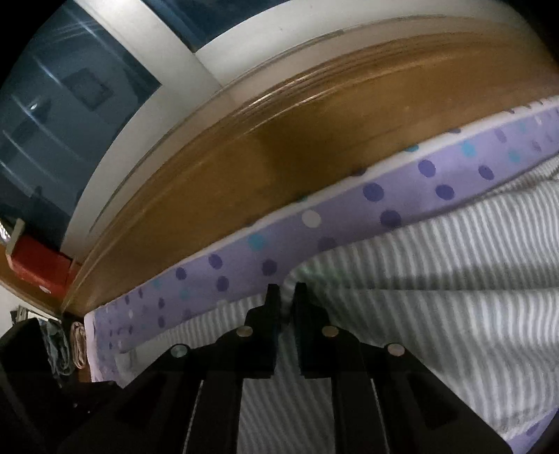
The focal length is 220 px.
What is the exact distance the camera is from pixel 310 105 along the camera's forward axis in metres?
0.10

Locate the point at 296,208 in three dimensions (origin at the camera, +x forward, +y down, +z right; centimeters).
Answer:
(14.6, -1.9, 1.0)

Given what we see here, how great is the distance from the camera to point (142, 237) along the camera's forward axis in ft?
0.52

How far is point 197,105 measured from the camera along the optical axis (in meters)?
0.17

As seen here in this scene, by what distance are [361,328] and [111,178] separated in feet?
1.09

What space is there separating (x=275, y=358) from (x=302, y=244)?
0.256 feet

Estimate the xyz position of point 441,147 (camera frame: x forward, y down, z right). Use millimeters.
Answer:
(110, -63, 112)

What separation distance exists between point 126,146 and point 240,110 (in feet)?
0.64

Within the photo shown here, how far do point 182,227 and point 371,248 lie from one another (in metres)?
0.13

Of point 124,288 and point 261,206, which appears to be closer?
point 261,206

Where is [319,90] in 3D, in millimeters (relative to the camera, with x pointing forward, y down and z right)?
(92, -76, 19)

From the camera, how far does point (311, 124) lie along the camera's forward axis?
0.11m

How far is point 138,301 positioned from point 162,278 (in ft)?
0.20

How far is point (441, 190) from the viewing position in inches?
4.10

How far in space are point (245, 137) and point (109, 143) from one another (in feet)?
0.74

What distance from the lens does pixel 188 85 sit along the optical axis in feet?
0.49

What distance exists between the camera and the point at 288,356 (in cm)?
10.7

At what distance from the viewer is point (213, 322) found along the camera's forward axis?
0.14m

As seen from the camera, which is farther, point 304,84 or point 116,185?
point 116,185

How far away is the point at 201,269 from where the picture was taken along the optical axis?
169 mm

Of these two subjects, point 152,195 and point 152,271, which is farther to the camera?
point 152,271

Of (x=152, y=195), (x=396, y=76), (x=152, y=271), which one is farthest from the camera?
(x=152, y=271)

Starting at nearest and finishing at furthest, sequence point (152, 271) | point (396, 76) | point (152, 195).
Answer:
point (396, 76) → point (152, 195) → point (152, 271)
